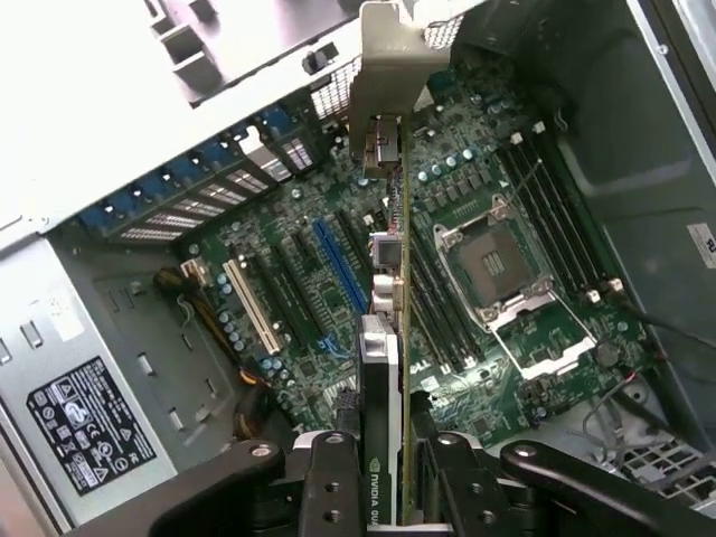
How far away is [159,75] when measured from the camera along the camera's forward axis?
0.392 m

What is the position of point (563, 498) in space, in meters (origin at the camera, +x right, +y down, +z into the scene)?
(0.043, 0.046, 0.090)

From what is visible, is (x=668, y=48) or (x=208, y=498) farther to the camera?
(x=668, y=48)

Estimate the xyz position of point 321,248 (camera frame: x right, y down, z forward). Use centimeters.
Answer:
(-3.0, -2.1, 37.8)

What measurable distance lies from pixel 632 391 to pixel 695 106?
26.7 cm

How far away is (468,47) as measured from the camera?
33.6cm

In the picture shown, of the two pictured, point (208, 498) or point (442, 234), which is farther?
point (442, 234)

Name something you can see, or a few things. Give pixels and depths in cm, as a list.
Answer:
- bare CPU socket [493,263]: 37.5 cm
- gpu [380,369]: 13.2 cm

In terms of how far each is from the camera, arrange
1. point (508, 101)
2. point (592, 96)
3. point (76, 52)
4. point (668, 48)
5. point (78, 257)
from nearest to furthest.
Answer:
point (668, 48)
point (78, 257)
point (592, 96)
point (508, 101)
point (76, 52)

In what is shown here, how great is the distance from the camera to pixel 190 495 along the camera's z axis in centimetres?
8.3

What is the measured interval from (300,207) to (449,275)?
0.140m

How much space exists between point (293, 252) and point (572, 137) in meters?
0.246

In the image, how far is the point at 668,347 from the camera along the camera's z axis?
361 millimetres

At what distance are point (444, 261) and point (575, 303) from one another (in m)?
0.118

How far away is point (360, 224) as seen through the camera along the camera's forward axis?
37.6cm

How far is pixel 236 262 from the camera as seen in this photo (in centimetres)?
37.2

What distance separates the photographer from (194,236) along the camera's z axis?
38.1cm

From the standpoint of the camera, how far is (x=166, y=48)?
352 mm
